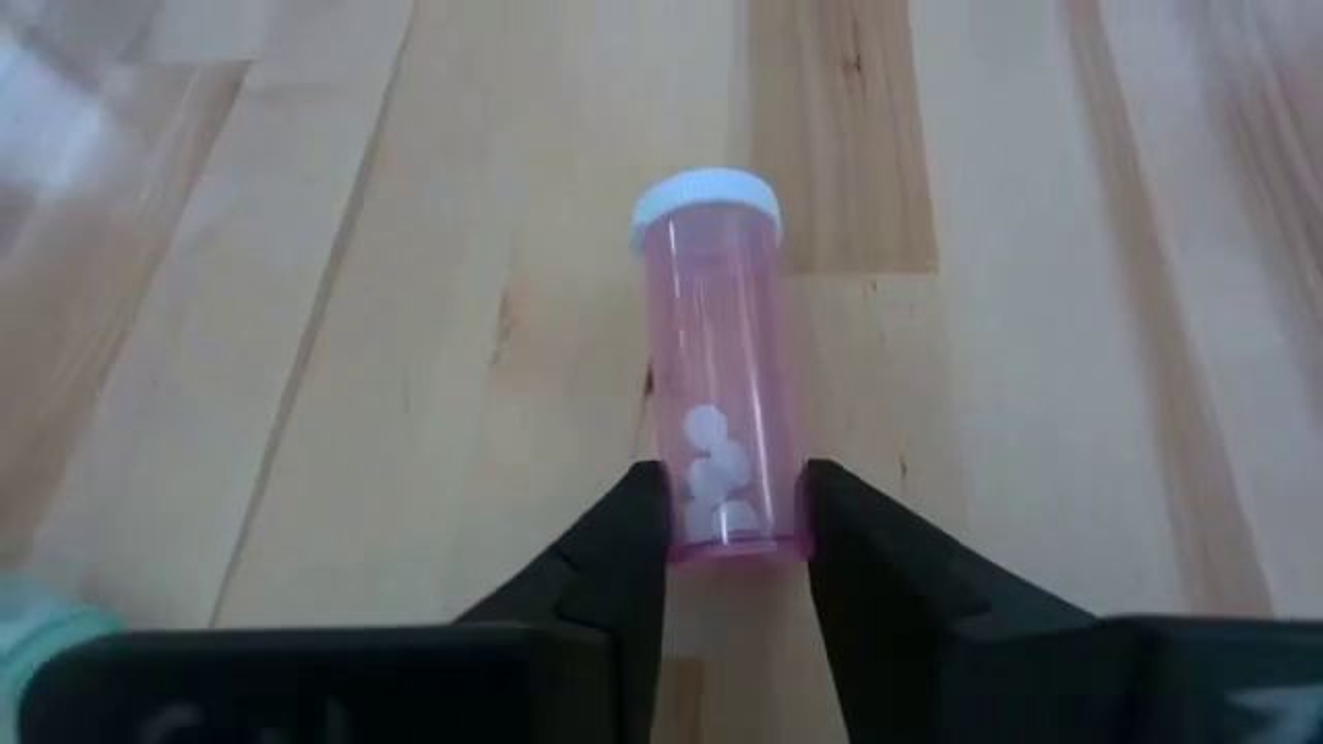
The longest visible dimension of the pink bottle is 63 millimeters.
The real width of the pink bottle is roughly 23 millimeters.
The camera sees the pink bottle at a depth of 113 millimeters.
